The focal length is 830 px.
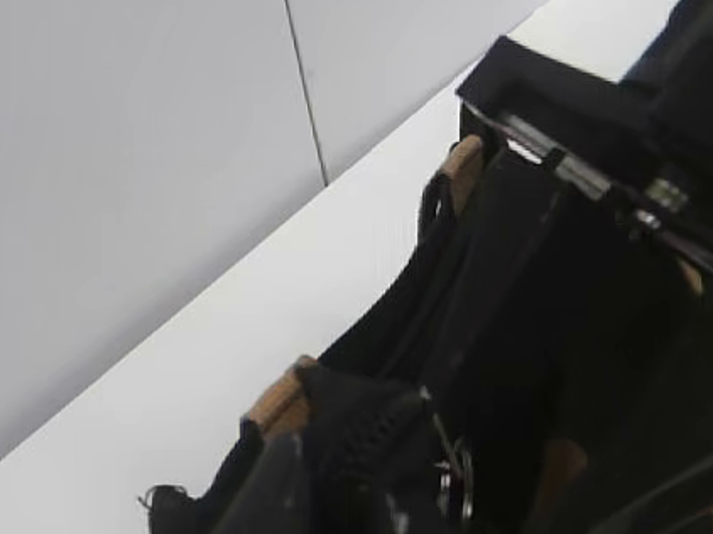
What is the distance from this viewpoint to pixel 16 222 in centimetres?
44.6

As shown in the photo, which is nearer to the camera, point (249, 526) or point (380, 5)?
point (249, 526)

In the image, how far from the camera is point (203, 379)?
465 mm

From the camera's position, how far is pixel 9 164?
433 mm

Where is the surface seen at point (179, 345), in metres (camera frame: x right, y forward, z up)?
(-0.106, 0.491, -0.047)

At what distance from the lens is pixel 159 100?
49.6 centimetres

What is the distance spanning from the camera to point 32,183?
44.8 cm

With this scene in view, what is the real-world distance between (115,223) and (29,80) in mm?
102

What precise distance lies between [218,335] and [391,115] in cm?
27.1

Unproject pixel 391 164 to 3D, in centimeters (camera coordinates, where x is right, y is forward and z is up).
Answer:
(2.6, 61.6, 7.6)

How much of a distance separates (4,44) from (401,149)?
0.304m

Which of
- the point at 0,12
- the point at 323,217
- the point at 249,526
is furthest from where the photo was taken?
the point at 323,217

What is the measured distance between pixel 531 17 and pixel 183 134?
0.389 m

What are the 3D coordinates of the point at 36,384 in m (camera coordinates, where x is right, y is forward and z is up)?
(-0.191, 0.487, -0.070)

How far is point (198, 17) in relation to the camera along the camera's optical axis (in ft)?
1.643

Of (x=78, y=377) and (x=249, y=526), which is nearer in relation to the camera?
(x=249, y=526)

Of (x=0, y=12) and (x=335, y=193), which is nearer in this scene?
(x=0, y=12)

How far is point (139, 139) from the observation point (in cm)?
49.2

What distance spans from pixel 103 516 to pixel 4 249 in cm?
15.5

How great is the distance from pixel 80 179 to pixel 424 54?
1.087ft

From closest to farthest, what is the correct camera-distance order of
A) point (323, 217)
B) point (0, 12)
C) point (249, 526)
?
point (249, 526), point (0, 12), point (323, 217)

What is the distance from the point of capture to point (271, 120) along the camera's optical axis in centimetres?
57.5

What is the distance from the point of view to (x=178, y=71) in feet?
1.640
